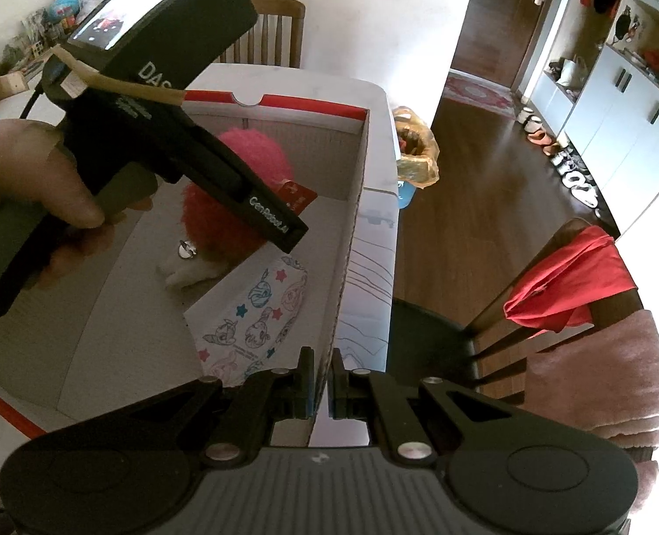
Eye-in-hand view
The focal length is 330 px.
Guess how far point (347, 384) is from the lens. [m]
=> 0.101
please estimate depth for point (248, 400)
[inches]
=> 3.1
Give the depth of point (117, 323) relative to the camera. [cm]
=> 21.2
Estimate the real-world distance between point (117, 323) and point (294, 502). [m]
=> 0.233
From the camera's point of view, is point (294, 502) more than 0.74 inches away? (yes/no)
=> Yes
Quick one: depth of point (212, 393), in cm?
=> 7.8
